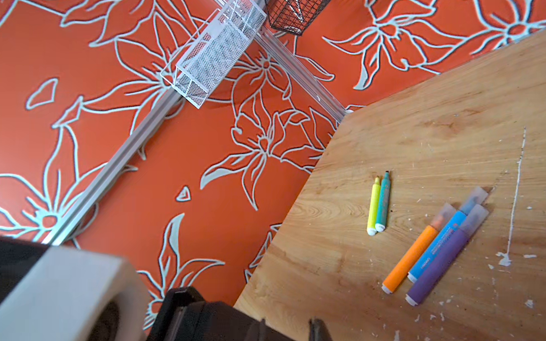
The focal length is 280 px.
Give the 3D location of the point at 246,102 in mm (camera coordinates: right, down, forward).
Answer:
(-76, -185, 832)

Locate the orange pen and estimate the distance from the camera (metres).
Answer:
[411,254], 0.349 metres

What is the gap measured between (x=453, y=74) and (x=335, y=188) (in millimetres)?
321

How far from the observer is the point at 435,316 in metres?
0.292

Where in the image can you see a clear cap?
(477, 213)

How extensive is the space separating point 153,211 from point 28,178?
25.6cm

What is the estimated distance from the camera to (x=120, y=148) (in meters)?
0.690

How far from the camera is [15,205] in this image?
62.8cm

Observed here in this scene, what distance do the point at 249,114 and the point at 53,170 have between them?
0.480 meters

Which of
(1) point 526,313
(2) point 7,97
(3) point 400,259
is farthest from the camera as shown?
(2) point 7,97

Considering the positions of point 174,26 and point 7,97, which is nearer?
point 7,97

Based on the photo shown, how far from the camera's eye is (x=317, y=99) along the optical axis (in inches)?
35.88

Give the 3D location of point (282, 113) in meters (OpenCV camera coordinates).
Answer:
(0.031, -0.166, 0.873)

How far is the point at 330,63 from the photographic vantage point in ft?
2.619

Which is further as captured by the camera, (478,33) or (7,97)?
(7,97)

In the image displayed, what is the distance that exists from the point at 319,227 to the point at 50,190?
0.598 meters

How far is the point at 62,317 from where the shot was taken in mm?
67

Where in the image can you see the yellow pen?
(373, 207)

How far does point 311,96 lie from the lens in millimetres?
910

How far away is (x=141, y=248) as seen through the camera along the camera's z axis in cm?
70.4
